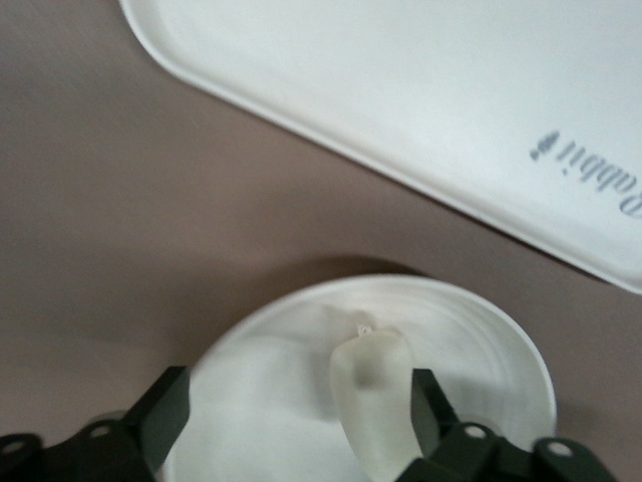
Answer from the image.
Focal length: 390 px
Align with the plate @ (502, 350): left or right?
right
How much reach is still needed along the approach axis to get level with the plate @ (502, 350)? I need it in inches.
~1.3 in
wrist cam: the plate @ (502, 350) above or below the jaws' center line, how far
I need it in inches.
up 0.2 in
